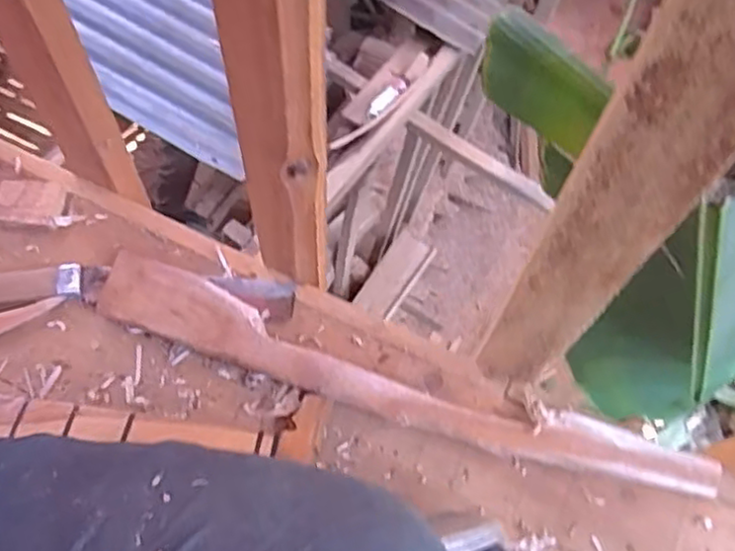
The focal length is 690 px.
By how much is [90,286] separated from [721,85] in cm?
50.9

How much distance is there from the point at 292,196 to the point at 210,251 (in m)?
0.14

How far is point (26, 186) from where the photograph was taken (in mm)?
631

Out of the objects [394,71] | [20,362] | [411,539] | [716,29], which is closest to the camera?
[716,29]

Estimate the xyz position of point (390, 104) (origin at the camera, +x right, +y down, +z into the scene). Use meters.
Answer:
(0.059, -0.434, 1.745)

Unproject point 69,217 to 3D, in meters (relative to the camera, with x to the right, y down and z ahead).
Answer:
(-0.272, -0.053, 0.625)

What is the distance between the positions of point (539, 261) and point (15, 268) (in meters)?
0.46

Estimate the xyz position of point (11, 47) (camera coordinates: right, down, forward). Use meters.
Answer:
(-0.248, -0.159, 0.477)

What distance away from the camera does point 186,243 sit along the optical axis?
24.22 inches

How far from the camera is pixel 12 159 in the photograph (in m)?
0.65

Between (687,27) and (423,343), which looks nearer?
(687,27)

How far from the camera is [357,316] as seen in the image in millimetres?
587

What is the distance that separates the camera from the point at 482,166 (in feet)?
6.35

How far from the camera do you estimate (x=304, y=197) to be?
497mm

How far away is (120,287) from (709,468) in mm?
485

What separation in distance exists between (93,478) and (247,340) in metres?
0.21

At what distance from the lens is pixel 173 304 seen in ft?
1.86

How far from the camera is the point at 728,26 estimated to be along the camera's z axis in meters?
0.23

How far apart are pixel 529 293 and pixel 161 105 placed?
1.36 metres

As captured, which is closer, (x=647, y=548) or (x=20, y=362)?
(x=647, y=548)

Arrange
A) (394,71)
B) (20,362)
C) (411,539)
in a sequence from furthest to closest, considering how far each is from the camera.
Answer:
(394,71), (20,362), (411,539)

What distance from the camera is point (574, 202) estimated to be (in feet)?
1.14

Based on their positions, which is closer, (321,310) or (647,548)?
(647,548)
